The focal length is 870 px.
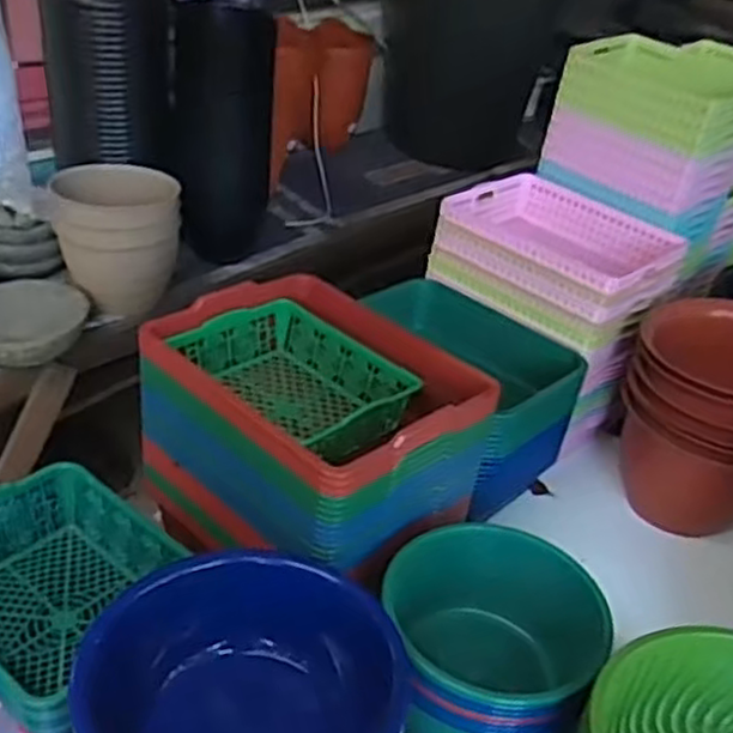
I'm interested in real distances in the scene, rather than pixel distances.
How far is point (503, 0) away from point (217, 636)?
6.194 ft

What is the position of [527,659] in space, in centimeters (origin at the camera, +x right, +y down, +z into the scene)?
(19.6, 35.7, 103.2)

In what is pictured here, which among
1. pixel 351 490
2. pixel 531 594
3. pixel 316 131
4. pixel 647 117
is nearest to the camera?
pixel 351 490

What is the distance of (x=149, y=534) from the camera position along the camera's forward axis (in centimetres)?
111.2

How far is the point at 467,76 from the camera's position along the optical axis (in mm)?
2426

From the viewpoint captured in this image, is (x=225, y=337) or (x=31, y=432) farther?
(x=31, y=432)

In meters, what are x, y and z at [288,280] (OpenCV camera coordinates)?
(-0.111, -0.117, 1.244)

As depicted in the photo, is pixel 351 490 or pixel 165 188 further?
pixel 165 188

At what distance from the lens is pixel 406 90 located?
250.6 centimetres

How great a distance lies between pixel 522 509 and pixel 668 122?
64.1 centimetres

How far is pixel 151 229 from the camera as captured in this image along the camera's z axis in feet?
5.43

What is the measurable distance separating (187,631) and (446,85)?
1.94 metres

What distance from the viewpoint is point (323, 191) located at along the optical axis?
2229mm

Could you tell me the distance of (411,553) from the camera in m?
1.08

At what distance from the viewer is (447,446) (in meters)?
1.07

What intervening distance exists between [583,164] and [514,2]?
92.3 centimetres

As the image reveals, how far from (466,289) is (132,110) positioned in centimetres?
74.3

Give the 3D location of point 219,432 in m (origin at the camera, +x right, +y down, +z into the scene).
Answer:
(-0.178, 0.082, 1.049)

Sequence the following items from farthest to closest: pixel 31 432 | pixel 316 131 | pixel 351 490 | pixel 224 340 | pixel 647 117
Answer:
pixel 316 131 → pixel 31 432 → pixel 647 117 → pixel 224 340 → pixel 351 490

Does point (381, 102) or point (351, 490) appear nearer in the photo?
point (351, 490)

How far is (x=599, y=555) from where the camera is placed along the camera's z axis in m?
1.45

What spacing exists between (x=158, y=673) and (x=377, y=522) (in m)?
0.31

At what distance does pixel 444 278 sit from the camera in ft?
4.84
